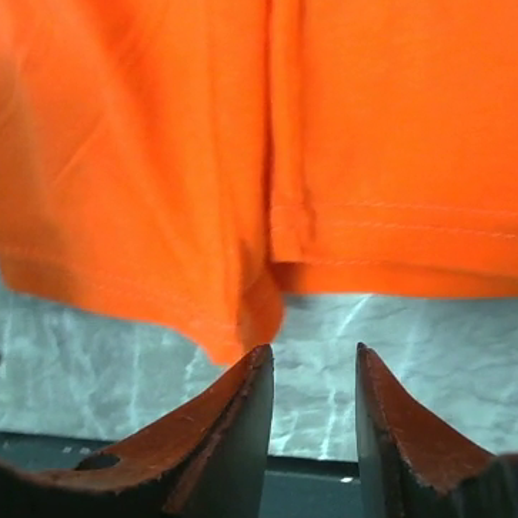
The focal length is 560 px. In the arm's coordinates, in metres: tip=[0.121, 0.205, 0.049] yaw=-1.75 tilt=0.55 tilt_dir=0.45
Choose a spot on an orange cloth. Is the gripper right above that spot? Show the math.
Orange cloth: at (209, 133)
Where the gripper would land: (360, 300)
Offset right in the picture ≈ -0.042 m
Offset up in the picture ≈ 0.053 m
Picture right, in the arm's axes = (cos(yaw), sin(yaw)) = (cos(-1.75), sin(-1.75)) = (-0.178, -0.984)
Picture up, in the arm's axes = (-sin(yaw), cos(yaw)) = (0.984, -0.178)
Move = offset right × picture right + offset up × picture up = -0.042 × (-0.178, -0.984) + 0.053 × (0.984, -0.178) = (0.060, 0.032) m
Target = tip + move = (0.121, 0.205) + (0.060, 0.032) = (0.181, 0.237) m
Length of the move = √(0.060² + 0.032²) = 0.068 m
Lined up (within 0.02 m)? 0.068 ≥ 0.02, so no
